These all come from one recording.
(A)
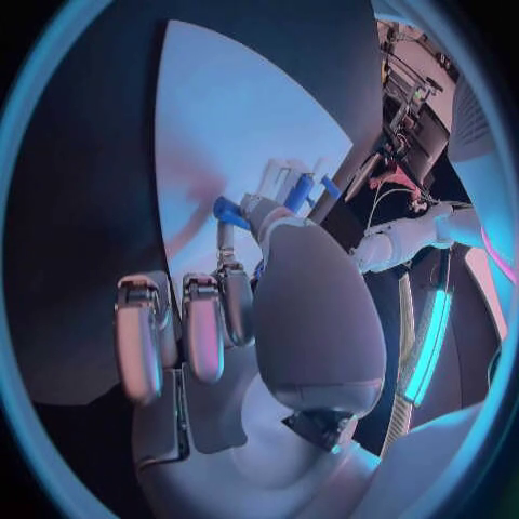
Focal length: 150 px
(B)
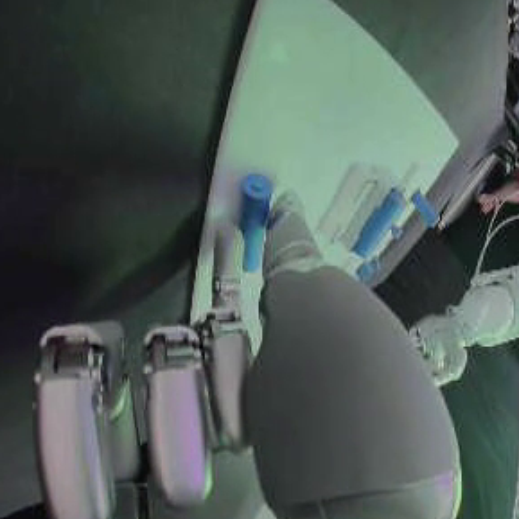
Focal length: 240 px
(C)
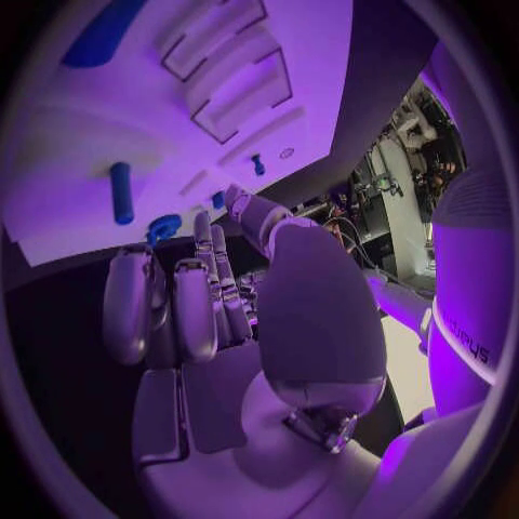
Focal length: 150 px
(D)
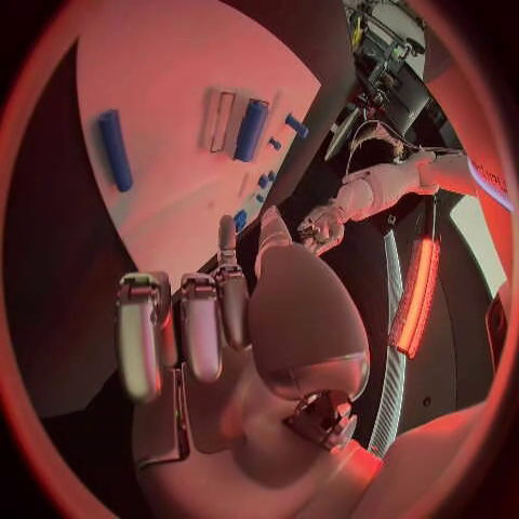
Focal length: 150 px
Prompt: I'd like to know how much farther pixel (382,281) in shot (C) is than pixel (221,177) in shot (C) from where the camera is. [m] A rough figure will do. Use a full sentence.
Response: Relative to the camera, pixel (382,281) in shot (C) is deeper than pixel (221,177) in shot (C) by 0.20 m.

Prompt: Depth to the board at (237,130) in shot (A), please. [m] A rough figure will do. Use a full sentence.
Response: The photo places the board at (237,130) in shot (A) at a depth of 0.09 m.

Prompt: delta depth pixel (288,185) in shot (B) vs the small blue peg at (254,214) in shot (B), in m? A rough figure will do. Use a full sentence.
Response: Measured from the camera, pixel (288,185) in shot (B) sits behind the small blue peg at (254,214) in shot (B) by 0.03 m.

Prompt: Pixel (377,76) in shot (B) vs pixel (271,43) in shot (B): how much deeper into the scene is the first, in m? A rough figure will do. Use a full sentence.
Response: The depth of pixel (377,76) in shot (B) exceeds that of pixel (271,43) in shot (B) by 0.04 m.

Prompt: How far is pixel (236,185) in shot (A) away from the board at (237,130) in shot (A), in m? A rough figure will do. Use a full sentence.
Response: The distance separating pixel (236,185) in shot (A) and the board at (237,130) in shot (A) is roughly 0.04 m.

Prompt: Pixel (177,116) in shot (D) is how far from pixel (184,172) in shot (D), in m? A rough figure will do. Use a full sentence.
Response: In the real scene, pixel (184,172) in shot (D) and pixel (177,116) in shot (D) are separated by 0.05 m, point to point.

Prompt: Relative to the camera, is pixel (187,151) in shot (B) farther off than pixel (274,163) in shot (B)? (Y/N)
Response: N

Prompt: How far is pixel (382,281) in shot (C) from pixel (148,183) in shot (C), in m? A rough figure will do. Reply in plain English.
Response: Straight-line distance, pixel (382,281) in shot (C) to pixel (148,183) in shot (C): 0.63 m.

